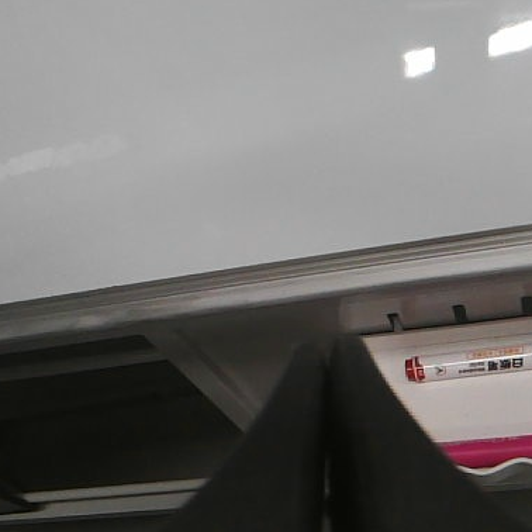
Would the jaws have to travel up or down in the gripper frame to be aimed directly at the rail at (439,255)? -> In the end effector's frame, pointing straight at the rail at (439,255) requires the gripper to move down.
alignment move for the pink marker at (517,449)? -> 11.1 cm to the right and 20.3 cm down, roughly.
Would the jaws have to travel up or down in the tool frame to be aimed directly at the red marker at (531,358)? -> For pointing at the red marker at (531,358), the required vertical shift in the end effector's frame is down.
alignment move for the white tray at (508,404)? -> 11.0 cm to the right and 18.7 cm down, roughly.
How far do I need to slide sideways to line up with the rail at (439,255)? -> My estimate is 4.9 cm to the right.
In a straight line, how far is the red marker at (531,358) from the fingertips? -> About 33.4 cm.
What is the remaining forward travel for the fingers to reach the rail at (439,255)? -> About 17.0 cm, forward only.
